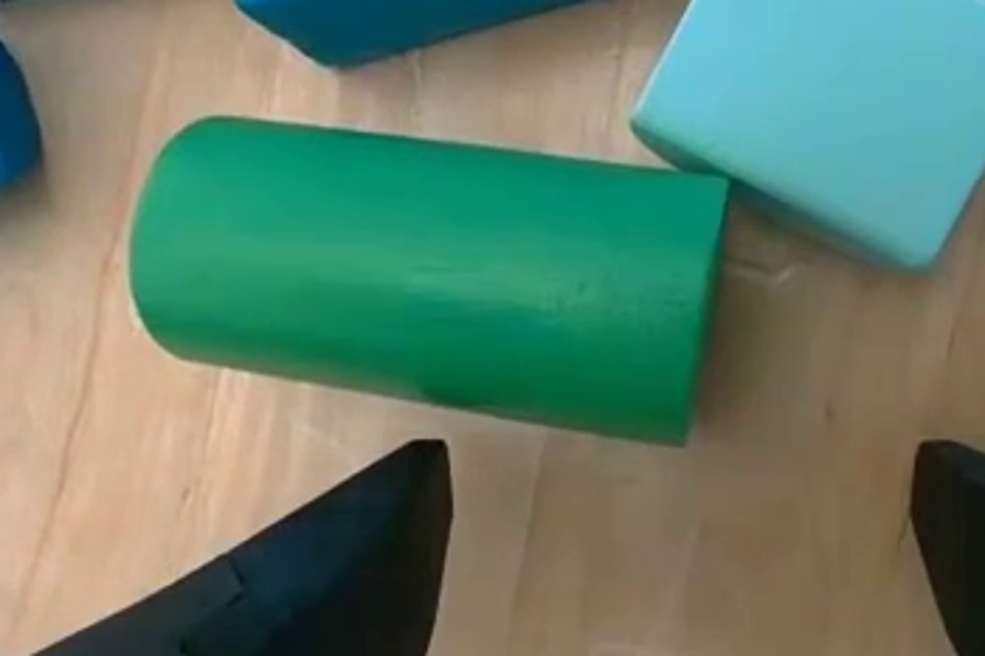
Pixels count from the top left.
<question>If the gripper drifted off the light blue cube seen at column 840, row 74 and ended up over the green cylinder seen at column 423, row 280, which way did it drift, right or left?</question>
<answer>left</answer>
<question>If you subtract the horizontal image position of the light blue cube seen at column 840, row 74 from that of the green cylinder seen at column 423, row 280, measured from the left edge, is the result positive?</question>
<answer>no</answer>
